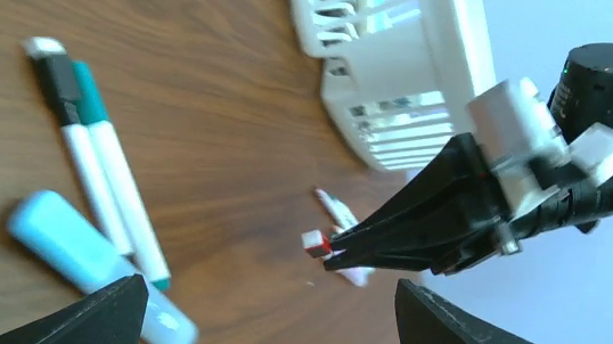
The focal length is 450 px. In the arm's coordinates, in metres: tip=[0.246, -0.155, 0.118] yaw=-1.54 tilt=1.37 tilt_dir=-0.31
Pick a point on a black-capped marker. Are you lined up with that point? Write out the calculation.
Black-capped marker: at (59, 80)
Where the gripper would land, going straight down: (68, 307)
Error right in the picture: about -0.033 m
Error up in the picture: about 0.097 m
Picture right, in the arm's axes = (cos(yaw), sin(yaw)) = (cos(-1.54), sin(-1.54)) = (0.031, -1.000)
Picture up, in the arm's axes = (-sin(yaw), cos(yaw)) = (1.000, 0.031)
Move = error right * picture right + error up * picture up = -0.033 * (0.031, -1.000) + 0.097 * (1.000, 0.031) = (0.096, 0.036) m
Target = tip + move = (0.246, -0.155) + (0.096, 0.036) = (0.342, -0.119) m
Length of the move = sqrt(0.096^2 + 0.036^2) = 0.103 m
Lined up (within 0.02 m)? 0.103 >= 0.02, so no
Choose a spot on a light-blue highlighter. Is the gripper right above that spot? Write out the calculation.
Light-blue highlighter: at (92, 267)
Where the gripper would land, going straight down: (68, 307)
Error right in the picture: about -0.004 m
Error up in the picture: about 0.016 m
Picture right, in the arm's axes = (cos(yaw), sin(yaw)) = (cos(-1.54), sin(-1.54)) = (0.031, -1.000)
Picture up, in the arm's axes = (-sin(yaw), cos(yaw)) = (1.000, 0.031)
Move = error right * picture right + error up * picture up = -0.004 * (0.031, -1.000) + 0.016 * (1.000, 0.031) = (0.016, 0.004) m
Target = tip + move = (0.246, -0.155) + (0.016, 0.004) = (0.262, -0.151) m
Length of the move = sqrt(0.016^2 + 0.004^2) = 0.016 m
Lined up (within 0.02 m)? 0.016 < 0.02, so yes
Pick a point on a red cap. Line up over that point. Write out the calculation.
Red cap: at (316, 243)
Where the gripper would land, going straight down: (68, 307)
Error right in the picture: about 0.120 m
Error up in the picture: about 0.050 m
Picture right, in the arm's axes = (cos(yaw), sin(yaw)) = (cos(-1.54), sin(-1.54)) = (0.031, -1.000)
Picture up, in the arm's axes = (-sin(yaw), cos(yaw)) = (1.000, 0.031)
Move = error right * picture right + error up * picture up = 0.120 * (0.031, -1.000) + 0.050 * (1.000, 0.031) = (0.054, -0.118) m
Target = tip + move = (0.246, -0.155) + (0.054, -0.118) = (0.300, -0.273) m
Length of the move = sqrt(0.054^2 + (-0.118)^2) = 0.130 m
Lined up to begin with (within 0.02 m)? 0.130 >= 0.02, so no
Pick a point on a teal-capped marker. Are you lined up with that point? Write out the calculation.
Teal-capped marker: at (92, 95)
Where the gripper would land, going straight down: (68, 307)
Error right in the picture: about -0.015 m (measured parallel to the ground, though from here the point appears right of the landing spot)
Error up in the picture: about 0.100 m
Picture right, in the arm's axes = (cos(yaw), sin(yaw)) = (cos(-1.54), sin(-1.54)) = (0.031, -1.000)
Picture up, in the arm's axes = (-sin(yaw), cos(yaw)) = (1.000, 0.031)
Move = error right * picture right + error up * picture up = -0.015 * (0.031, -1.000) + 0.100 * (1.000, 0.031) = (0.100, 0.018) m
Target = tip + move = (0.246, -0.155) + (0.100, 0.018) = (0.346, -0.137) m
Length of the move = sqrt(0.100^2 + 0.018^2) = 0.102 m
Lined up (within 0.02 m)? 0.102 >= 0.02, so no
